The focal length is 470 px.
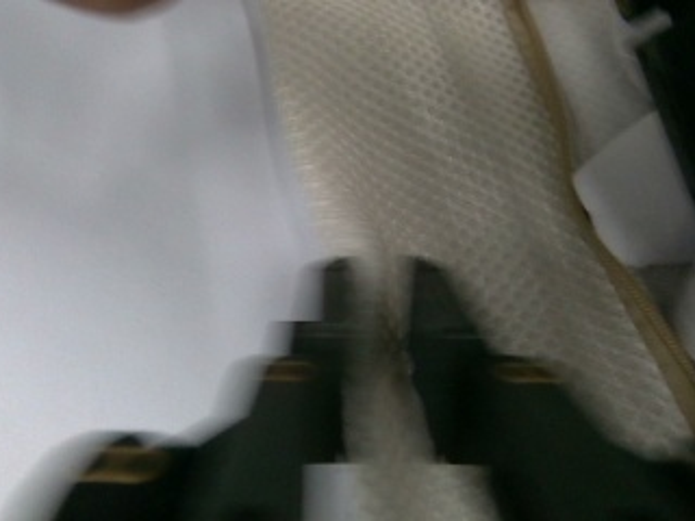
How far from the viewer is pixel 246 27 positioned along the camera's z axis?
132 millimetres

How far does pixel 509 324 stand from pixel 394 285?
3.5 centimetres

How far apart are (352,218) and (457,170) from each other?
44mm

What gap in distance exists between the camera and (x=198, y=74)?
133mm

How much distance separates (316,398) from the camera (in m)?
0.064

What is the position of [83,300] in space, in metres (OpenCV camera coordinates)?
(-0.064, 0.010, 0.112)

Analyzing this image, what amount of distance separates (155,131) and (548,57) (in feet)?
0.413

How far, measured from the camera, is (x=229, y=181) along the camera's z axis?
122mm

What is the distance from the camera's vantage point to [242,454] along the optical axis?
5.3 cm

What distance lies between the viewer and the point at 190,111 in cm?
12.9

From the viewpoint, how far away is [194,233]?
118mm

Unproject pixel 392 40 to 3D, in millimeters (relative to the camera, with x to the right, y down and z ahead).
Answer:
(14, -68, 146)

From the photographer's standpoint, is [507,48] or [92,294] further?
[507,48]

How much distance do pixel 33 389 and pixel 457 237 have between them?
110mm

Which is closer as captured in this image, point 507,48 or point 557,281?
point 557,281

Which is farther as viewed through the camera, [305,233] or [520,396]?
[305,233]

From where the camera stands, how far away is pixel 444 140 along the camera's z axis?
0.141 metres

